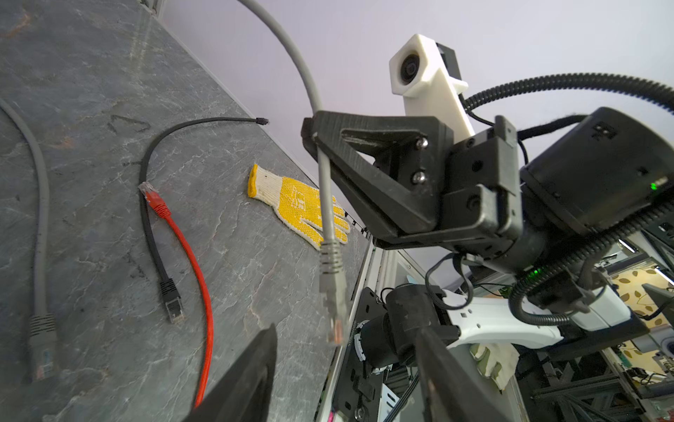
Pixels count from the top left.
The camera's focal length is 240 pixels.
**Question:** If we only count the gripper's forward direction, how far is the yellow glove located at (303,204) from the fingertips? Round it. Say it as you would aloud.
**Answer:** fourteen inches

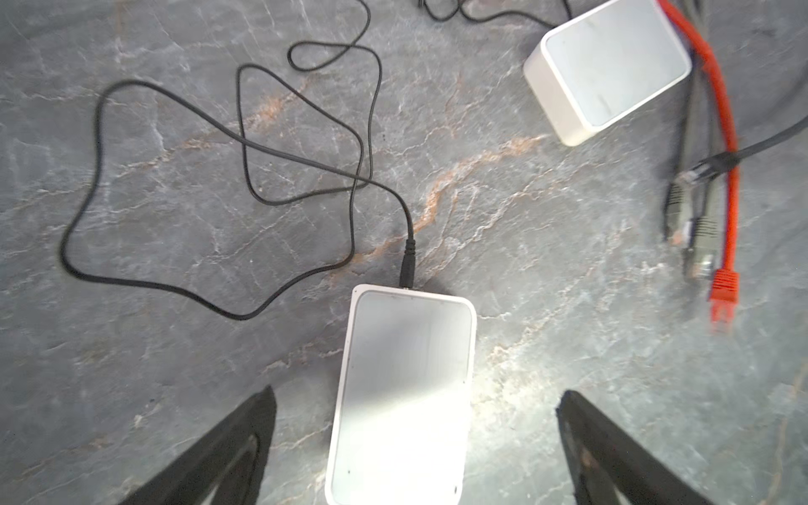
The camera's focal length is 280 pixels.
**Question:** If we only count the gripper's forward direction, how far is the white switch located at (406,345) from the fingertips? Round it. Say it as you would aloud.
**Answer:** two inches

